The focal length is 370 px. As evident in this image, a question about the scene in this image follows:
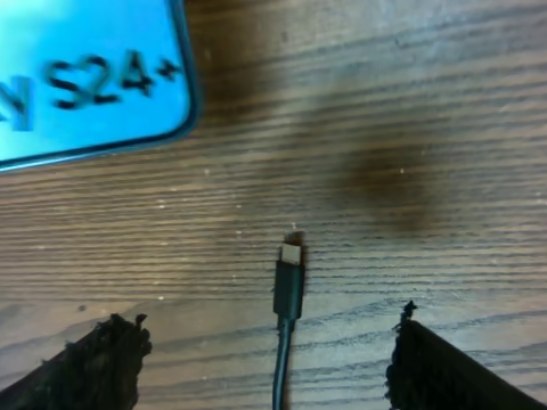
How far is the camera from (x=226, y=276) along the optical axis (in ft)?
0.493

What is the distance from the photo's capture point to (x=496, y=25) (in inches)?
4.34

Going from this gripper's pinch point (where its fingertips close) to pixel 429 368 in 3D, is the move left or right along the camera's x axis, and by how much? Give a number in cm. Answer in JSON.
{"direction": "right", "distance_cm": 3.4}

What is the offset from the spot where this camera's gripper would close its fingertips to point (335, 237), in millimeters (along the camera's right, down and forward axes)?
(23, -23, 41)

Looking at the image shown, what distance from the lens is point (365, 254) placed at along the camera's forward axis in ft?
0.443

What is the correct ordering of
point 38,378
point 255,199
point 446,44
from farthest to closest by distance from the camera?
point 255,199 > point 446,44 > point 38,378

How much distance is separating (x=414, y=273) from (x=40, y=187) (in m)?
0.160

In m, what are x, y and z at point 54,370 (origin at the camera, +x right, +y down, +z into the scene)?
(-0.038, 0.029, 0.064)

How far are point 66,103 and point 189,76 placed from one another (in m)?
0.024

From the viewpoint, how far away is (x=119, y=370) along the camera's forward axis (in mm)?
82

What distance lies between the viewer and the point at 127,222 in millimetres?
156

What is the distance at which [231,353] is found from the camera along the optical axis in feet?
0.517

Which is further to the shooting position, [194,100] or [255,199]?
[255,199]

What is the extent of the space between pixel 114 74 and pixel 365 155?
0.279 feet

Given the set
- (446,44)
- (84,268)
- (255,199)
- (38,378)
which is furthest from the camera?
(84,268)

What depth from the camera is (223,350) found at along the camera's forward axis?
0.519ft

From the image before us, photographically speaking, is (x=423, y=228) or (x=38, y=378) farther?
(x=423, y=228)

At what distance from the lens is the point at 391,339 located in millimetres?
139

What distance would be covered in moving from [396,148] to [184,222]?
85 mm

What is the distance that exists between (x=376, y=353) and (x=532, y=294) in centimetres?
5.8

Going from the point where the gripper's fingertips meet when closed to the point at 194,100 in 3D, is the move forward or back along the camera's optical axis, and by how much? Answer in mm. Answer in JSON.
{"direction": "back", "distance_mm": 21}

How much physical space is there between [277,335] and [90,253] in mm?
90

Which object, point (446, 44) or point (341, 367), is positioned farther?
point (341, 367)

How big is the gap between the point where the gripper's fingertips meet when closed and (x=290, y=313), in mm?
45

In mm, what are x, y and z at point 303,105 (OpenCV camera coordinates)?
(11, -35, 128)

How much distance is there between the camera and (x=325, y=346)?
14.7 cm

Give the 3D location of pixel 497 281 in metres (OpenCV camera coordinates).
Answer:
(0.077, 0.026, 0.126)
